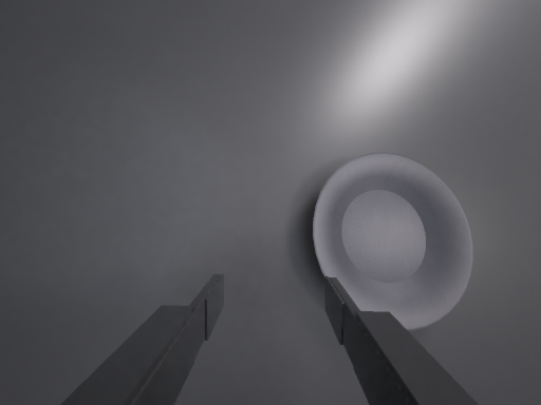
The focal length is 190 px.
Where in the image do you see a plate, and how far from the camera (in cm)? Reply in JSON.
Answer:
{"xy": [394, 238], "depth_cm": 23.1}

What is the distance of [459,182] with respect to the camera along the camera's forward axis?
0.27 m

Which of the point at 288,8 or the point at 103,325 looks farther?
the point at 288,8

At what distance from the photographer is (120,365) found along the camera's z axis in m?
0.06

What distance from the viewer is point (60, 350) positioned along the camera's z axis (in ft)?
0.55

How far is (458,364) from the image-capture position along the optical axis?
216 millimetres

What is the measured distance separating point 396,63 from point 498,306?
0.36 m

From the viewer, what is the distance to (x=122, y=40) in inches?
9.23

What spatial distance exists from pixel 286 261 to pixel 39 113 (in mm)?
310

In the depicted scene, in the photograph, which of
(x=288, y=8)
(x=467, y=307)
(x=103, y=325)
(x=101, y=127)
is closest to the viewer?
(x=103, y=325)

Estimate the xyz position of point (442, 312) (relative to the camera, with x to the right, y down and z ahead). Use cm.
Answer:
(18.2, 11.7, 20.2)

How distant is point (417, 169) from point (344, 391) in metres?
0.26

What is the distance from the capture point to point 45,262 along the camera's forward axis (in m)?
0.18

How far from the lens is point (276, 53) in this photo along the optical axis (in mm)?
264

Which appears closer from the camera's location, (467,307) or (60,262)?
(60,262)

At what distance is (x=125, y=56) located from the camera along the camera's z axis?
0.23 metres

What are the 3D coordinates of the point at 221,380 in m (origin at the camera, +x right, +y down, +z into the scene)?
(-0.047, 0.169, 0.181)

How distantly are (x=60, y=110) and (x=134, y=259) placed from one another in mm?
185
